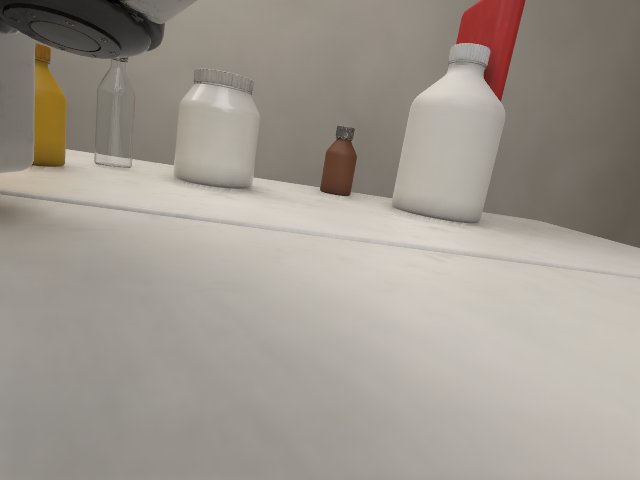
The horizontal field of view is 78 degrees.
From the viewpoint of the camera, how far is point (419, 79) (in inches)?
62.25

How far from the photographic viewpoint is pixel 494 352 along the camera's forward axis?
8.71 inches

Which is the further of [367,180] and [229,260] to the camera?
[367,180]

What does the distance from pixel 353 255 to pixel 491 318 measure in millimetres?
151

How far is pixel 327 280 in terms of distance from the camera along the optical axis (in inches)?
11.85

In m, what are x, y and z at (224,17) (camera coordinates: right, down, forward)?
(-0.348, -0.810, 1.447)

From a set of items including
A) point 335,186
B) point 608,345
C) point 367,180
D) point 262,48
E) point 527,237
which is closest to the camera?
point 608,345

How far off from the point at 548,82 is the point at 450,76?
115.3cm

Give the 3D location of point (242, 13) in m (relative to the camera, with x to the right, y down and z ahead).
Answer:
(-0.283, -0.827, 1.451)

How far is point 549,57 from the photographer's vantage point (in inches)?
63.97

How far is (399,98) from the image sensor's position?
62.53 inches

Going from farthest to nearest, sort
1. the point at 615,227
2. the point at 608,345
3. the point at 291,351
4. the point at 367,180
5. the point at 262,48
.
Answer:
the point at 615,227
the point at 367,180
the point at 262,48
the point at 608,345
the point at 291,351

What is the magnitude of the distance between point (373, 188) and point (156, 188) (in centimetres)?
117.5

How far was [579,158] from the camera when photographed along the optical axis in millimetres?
1741

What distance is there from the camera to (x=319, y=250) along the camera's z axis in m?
0.39

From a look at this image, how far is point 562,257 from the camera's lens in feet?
1.85

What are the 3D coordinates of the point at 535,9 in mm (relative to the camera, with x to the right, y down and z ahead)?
(854, -913, 1575)

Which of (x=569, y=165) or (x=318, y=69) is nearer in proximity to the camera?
(x=318, y=69)

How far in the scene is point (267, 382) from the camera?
0.16 meters

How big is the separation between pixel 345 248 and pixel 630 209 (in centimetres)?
199.3

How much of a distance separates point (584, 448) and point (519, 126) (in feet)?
5.86

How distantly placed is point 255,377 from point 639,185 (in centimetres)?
223.2

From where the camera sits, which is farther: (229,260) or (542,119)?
(542,119)
